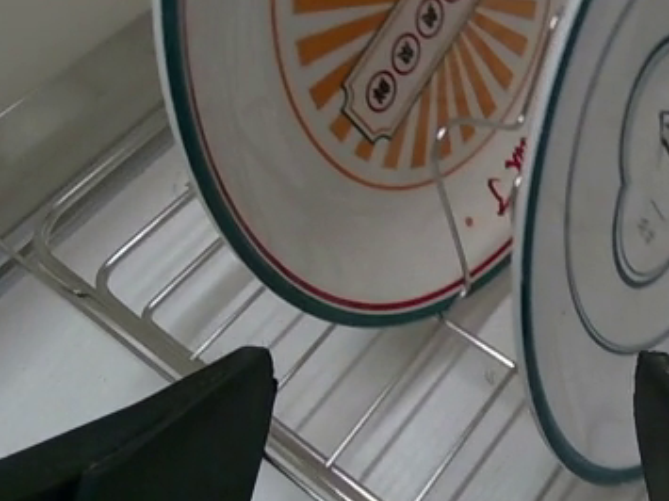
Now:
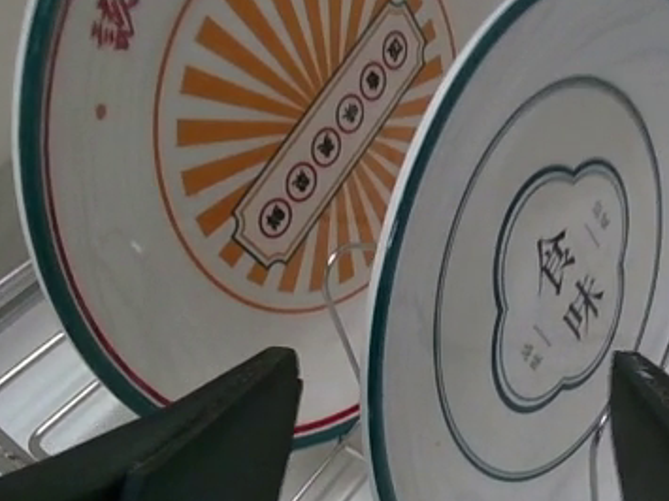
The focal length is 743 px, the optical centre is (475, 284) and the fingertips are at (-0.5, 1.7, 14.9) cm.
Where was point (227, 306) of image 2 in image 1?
[336, 181]
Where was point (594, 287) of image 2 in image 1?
out of view
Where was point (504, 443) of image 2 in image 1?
[618, 317]
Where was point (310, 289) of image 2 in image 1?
[412, 165]
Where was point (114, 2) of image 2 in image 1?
out of view
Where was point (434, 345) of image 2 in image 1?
[565, 216]
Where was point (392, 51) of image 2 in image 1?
out of view
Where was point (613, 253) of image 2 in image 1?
out of view
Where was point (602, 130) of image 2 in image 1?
out of view
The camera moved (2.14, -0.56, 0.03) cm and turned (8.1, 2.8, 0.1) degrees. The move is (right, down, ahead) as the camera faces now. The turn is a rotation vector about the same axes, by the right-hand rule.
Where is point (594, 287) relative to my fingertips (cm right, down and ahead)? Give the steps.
Match in image 1: out of view, so can't triangulate
Depth ≈ 22.6 cm
Right of the camera = (x − centre x) × depth ÷ focal length = (594 − 475) × 22.6 ÷ 743 = 3.6 cm
Down from the camera = (y − centre y) × depth ÷ focal length = (287 − 284) × 22.6 ÷ 743 = 0.1 cm
From the fingertips = (right, down, depth) − fingertips = (3.6, 0.1, 22.6) − (-0.5, 1.7, 14.9) = (4.1, -1.6, 7.7) cm
Between the fingers? no
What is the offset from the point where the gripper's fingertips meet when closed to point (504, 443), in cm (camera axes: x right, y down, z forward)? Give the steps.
Match in image 1: (618, 317)
Lens distortion: small
With the camera's turn undone = (618, 317) rotated by (-8.1, -2.8, -0.1) degrees = (583, 423)
Shift in x = 583 − 504 = 79 px
Pixels from centre = 583 − 475 = 108 px
Depth = (focal length × move right − pixels from centre × move ahead) ÷ shift = (743 × 2.14 − 108 × 0.03) ÷ 79 = (1590.02 − 3.24) ÷ 79 = 1586.78 ÷ 79 = 20.1 cm
Right of the camera = (x − centre x) × depth ÷ focal length = (504 − 475) × 20.1 ÷ 743 = 0.8 cm
Down from the camera = (y − centre y) × depth ÷ focal length = (443 − 284) × 20.1 ÷ 743 = 4.3 cm
From the fingertips = (right, down, depth) − fingertips = (0.8, 4.3, 20.1) − (-0.5, 1.7, 14.9) = (1.3, 2.6, 5.2) cm
Between the fingers? no
